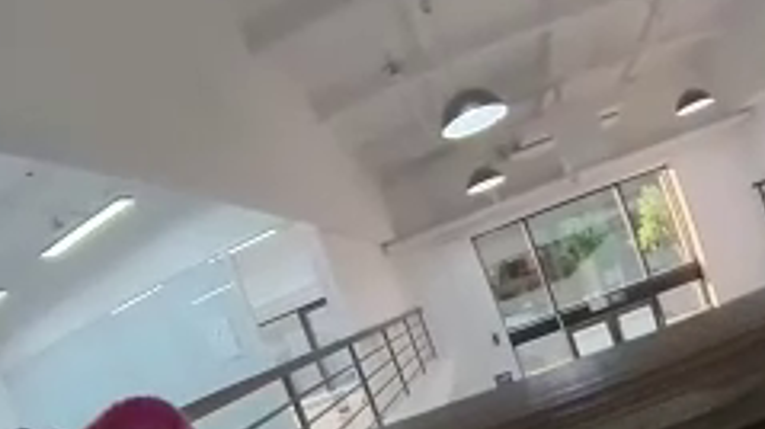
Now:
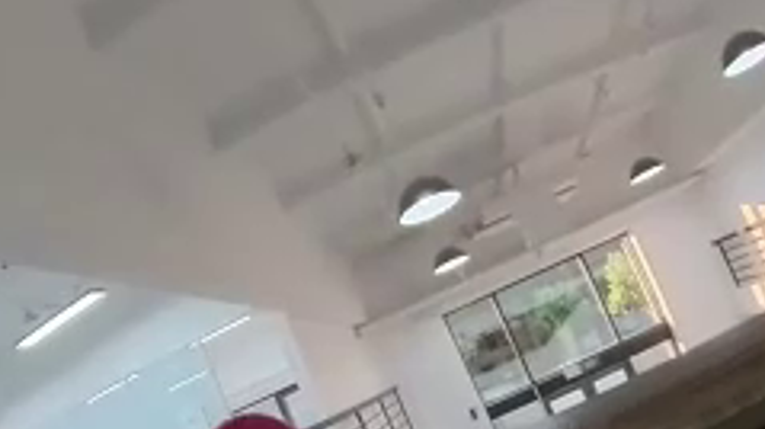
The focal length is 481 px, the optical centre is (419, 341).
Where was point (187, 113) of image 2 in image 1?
[222, 14]
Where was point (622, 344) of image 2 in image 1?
[650, 280]
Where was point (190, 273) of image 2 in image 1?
[225, 179]
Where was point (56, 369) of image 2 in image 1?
[81, 279]
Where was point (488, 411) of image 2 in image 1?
[510, 337]
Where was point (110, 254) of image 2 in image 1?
[141, 158]
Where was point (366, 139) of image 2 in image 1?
[408, 48]
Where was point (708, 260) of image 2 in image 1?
[747, 203]
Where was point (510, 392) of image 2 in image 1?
[533, 320]
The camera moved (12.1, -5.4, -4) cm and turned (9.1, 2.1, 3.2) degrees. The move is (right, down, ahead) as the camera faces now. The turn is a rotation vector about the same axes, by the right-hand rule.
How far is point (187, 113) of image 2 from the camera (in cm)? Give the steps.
Match in image 1: (222, 14)
Lens distortion: too large to triangulate
Depth by eye ≈ 340.9 cm
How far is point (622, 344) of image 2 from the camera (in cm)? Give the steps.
Match in image 1: (650, 280)
Lens distortion: too large to triangulate
Depth by eye ≈ 755.6 cm
